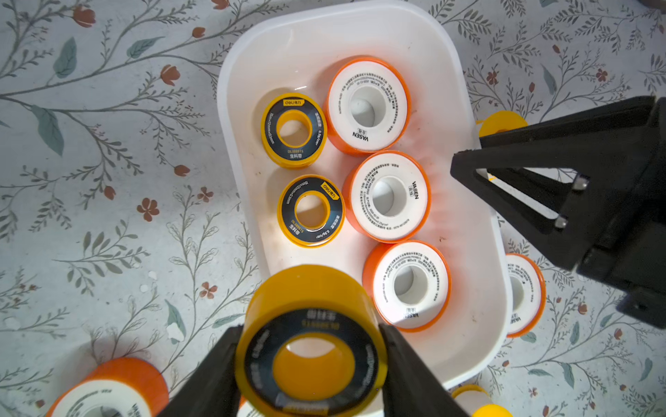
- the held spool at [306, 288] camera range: 81 mm.
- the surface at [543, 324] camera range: 247 mm.
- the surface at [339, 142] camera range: 197 mm.
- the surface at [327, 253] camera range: 208 mm.
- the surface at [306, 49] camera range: 176 mm.
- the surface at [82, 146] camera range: 186 mm.
